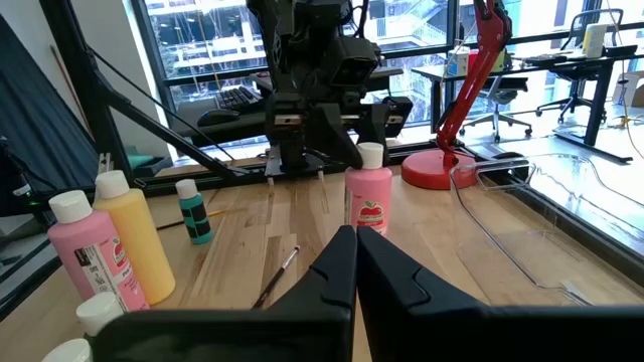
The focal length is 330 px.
left or right for the pink paint bottle @ <367, 181>
=> right
Check: the yellow bottle @ <122, 201> lies to the left of the end effector?
=> yes
From the wrist camera, does the white cap @ <70, 206> show up left or right of the gripper?
=> left
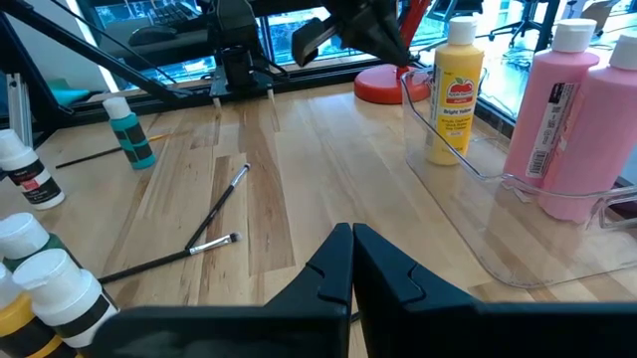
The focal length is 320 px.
left or right for the yellow bottle @ <459, 58>
=> right
Check: the thin black paintbrush @ <233, 238> lies to the left of the end effector?
=> yes
From the wrist camera, does the pink bottle @ <562, 63> show up left or right of the gripper?
=> right
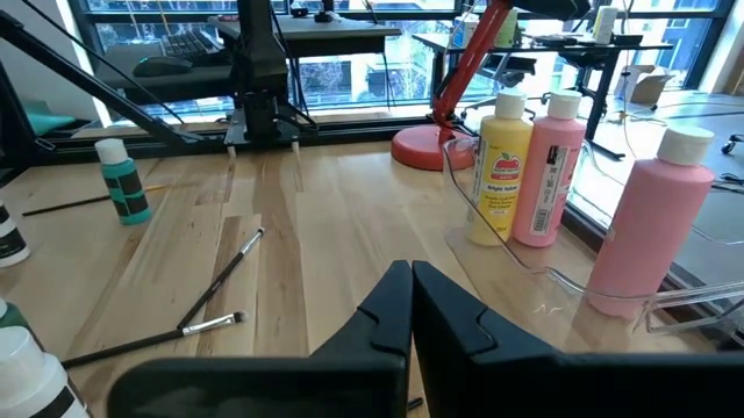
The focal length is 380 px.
left or right for the white cap @ <686, 141>
=> right
Check: the yellow bottle @ <505, 129> lies to the left of the end effector?
=> no
From the wrist camera, does the pink bottle @ <667, 187> show up left or right of the gripper?
=> right
